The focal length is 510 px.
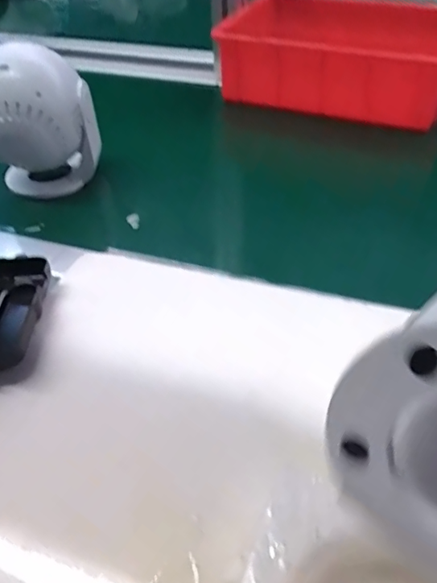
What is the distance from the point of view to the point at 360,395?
0.172 m

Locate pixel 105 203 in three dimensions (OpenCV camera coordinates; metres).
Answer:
(-0.174, -0.136, 0.791)

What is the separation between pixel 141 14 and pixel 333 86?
0.860m

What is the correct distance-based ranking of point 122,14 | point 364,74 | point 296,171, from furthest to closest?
point 122,14
point 296,171
point 364,74

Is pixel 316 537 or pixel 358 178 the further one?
pixel 358 178

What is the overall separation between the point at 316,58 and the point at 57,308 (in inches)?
16.49

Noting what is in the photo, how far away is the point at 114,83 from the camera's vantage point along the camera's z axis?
704mm

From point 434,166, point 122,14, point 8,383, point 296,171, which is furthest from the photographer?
point 122,14

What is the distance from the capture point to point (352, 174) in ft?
2.735

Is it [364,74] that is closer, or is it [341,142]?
[364,74]

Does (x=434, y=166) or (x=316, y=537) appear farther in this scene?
(x=434, y=166)

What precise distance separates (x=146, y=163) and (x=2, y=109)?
13.78 inches

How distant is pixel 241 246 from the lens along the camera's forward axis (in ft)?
3.048

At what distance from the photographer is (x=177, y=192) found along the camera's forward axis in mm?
851

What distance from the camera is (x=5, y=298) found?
0.403 meters

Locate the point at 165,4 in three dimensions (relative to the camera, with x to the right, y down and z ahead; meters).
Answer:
(-0.131, -0.703, 1.286)

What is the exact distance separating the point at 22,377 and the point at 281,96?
468 millimetres

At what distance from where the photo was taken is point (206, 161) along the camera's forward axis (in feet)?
2.751

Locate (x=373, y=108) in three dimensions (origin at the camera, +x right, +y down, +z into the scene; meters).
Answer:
(0.181, -0.213, 0.604)

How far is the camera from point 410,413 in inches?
6.44

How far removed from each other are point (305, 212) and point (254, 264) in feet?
0.432

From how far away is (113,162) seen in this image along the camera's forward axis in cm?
77.0

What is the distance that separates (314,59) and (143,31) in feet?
2.808
